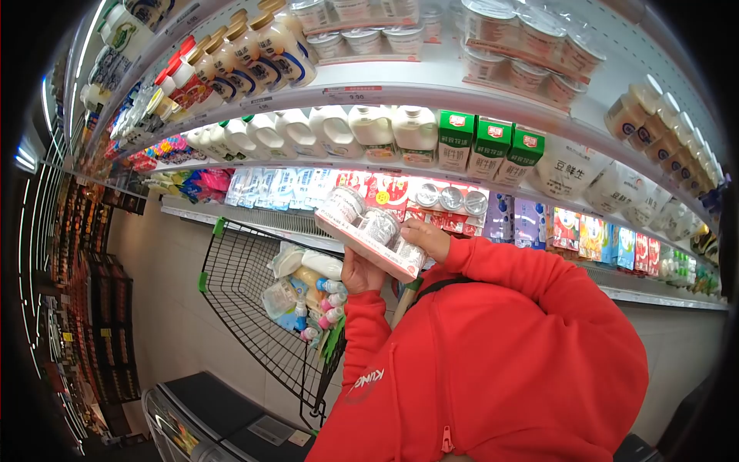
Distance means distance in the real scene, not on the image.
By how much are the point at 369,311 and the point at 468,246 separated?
216 mm

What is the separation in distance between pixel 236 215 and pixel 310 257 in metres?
0.630

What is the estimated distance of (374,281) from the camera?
1.511 feet

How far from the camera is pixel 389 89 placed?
1.081 feet

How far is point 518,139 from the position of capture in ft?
1.259

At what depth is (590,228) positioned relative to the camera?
1.972ft

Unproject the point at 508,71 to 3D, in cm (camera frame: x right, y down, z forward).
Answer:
(20.4, -25.7, 24.7)

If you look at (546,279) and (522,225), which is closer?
(546,279)

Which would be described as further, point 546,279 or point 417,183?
point 417,183

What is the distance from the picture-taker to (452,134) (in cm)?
44.0

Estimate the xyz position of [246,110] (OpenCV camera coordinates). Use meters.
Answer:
(-0.285, -0.294, 0.419)

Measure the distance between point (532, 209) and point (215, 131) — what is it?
1.152 metres

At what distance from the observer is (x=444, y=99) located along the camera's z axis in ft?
1.116

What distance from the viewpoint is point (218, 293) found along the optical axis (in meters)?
0.897

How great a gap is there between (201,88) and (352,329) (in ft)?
2.081

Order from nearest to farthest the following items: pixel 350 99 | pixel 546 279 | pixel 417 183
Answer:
1. pixel 546 279
2. pixel 350 99
3. pixel 417 183

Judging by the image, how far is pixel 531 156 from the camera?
0.400 metres

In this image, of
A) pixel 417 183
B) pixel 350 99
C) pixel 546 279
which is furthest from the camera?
pixel 417 183

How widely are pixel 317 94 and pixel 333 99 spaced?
35mm

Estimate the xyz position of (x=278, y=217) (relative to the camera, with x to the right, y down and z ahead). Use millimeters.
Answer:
(-484, -125, 1144)

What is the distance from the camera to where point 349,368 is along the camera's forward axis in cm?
41.3

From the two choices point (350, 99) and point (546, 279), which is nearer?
point (546, 279)

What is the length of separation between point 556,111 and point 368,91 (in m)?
0.321
